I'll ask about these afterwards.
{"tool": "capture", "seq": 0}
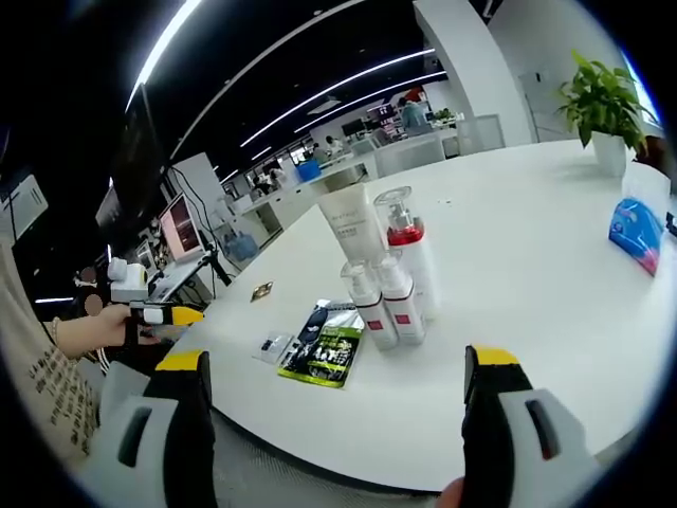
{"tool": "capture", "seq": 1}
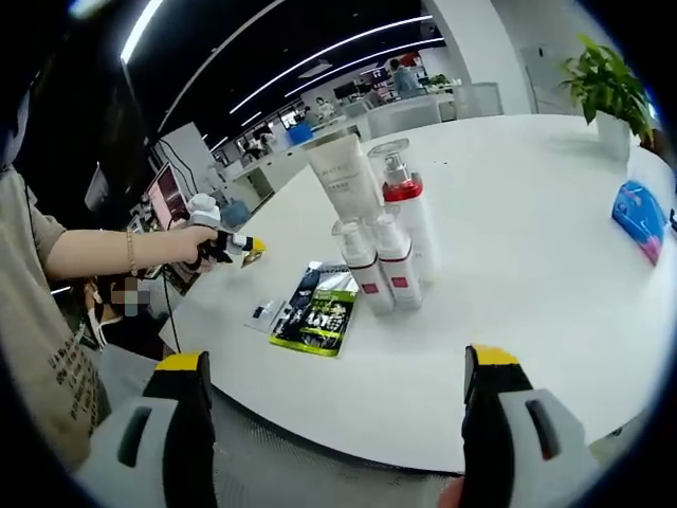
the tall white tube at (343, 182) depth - 0.21 meters
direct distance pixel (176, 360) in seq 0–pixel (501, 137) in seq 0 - 2.03 meters
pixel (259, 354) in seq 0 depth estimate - 0.34 meters
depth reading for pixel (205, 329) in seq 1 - 0.38 meters
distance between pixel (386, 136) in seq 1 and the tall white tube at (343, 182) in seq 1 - 0.93 meters
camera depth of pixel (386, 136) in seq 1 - 0.96 meters
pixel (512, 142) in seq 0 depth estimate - 1.69 meters
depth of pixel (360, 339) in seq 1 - 0.24 meters
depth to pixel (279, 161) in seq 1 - 2.69 meters
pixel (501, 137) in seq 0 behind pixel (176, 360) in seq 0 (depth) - 1.14 meters
